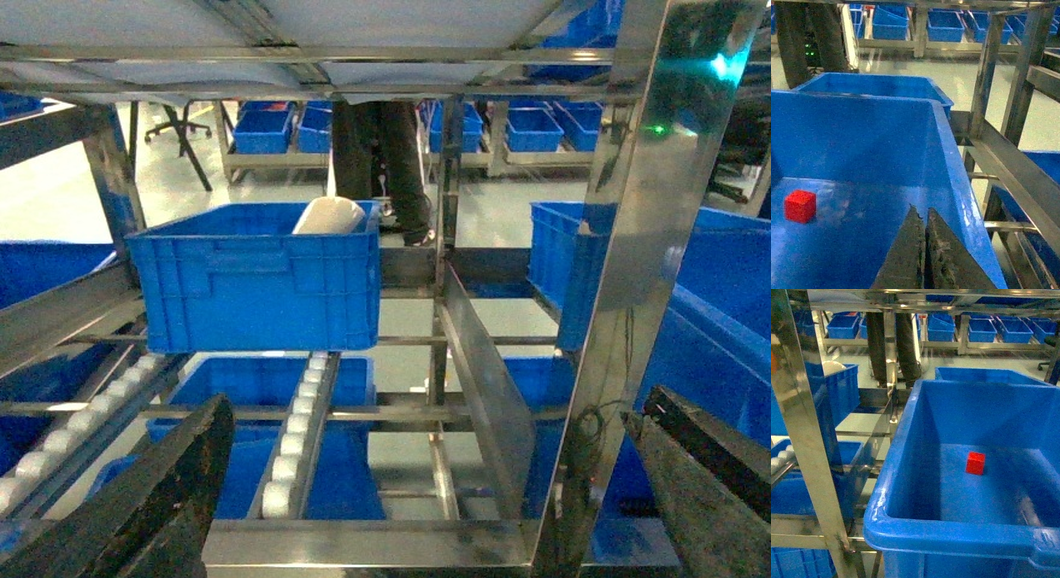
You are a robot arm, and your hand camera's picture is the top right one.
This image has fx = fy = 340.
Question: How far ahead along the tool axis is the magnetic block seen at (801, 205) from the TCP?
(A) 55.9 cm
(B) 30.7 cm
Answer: B

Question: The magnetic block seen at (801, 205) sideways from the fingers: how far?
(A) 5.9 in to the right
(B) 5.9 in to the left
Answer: B

